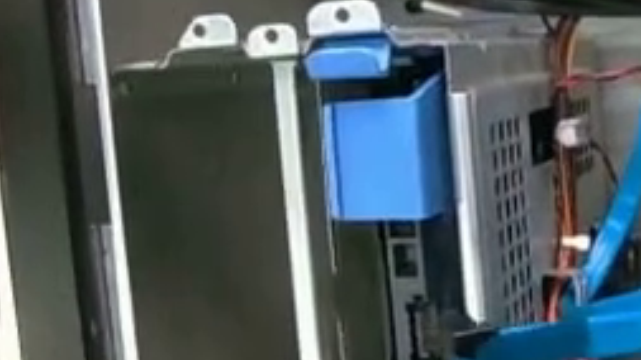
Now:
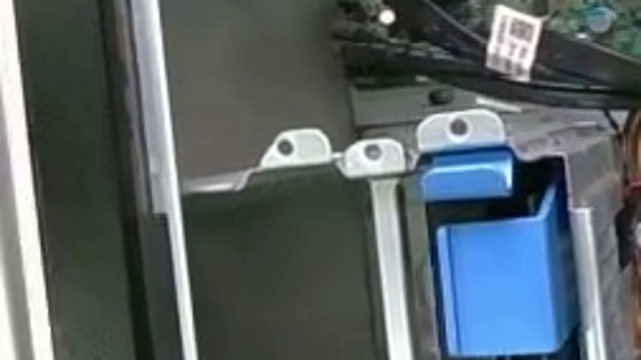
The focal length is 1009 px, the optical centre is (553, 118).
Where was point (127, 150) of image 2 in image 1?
[61, 29]
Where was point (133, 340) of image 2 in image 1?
[64, 192]
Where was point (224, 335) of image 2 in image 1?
[178, 205]
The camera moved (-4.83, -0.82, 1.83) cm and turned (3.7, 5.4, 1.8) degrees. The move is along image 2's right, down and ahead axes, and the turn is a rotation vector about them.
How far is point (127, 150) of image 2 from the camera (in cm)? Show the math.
Match in image 1: (61, 29)
Lens distortion: small
Without the rotation = (61, 29) rotated by (-3.7, -5.4, -1.8) degrees = (-63, 109)
Parallax in x = -63 − 127 = -190 px
Pixels from centre = -63 − 553 = -616 px
Depth = (focal length × move right − pixels from centre × move ahead) ÷ parallax = (1009 × (-4.83) − (-616) × 1.83) ÷ (-190) = (-4873.47 − (-1127.28)) ÷ (-190) = -3746.19 ÷ (-190) = 19.7 cm
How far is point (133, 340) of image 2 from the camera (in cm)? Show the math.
Match in image 1: (64, 192)
Lens distortion: small
Without the rotation = (64, 192) rotated by (-3.7, -5.4, -1.8) degrees = (-60, 281)
Parallax in x = -60 − 133 = -193 px
Pixels from centre = -60 − 553 = -613 px
Depth = (focal length × move right − pixels from centre × move ahead) ÷ parallax = (1009 × (-4.83) − (-613) × 1.83) ÷ (-193) = (-4873.47 − (-1121.79)) ÷ (-193) = -3751.68 ÷ (-193) = 19.4 cm
